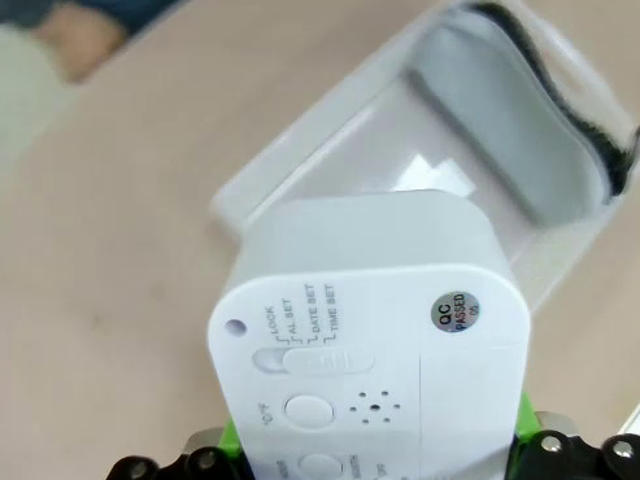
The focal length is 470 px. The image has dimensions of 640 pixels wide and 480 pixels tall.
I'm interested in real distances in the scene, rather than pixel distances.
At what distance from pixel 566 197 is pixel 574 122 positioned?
0.220 feet

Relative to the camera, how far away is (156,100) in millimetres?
377

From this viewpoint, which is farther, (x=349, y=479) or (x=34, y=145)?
(x=34, y=145)

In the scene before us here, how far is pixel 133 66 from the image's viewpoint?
379 mm

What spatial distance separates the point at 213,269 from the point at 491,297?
0.985 ft

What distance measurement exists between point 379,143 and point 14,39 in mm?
1424

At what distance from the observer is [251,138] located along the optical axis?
37.9 centimetres

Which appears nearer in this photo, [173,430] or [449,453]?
[449,453]

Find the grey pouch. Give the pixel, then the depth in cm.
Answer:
(505, 132), 33.9 cm

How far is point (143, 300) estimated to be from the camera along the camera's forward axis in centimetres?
36.1

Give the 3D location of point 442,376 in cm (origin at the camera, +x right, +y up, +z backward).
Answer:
(2.7, -3.0, -9.9)

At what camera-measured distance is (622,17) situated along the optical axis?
419mm

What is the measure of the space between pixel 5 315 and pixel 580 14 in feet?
2.115

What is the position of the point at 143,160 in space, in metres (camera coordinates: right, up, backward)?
(-0.148, 0.066, -0.371)

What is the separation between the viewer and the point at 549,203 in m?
0.346

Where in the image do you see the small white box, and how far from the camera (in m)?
(370, 302), 0.095 m

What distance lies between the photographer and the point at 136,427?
35.1 cm

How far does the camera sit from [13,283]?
354mm

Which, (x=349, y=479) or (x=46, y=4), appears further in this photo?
(x=46, y=4)
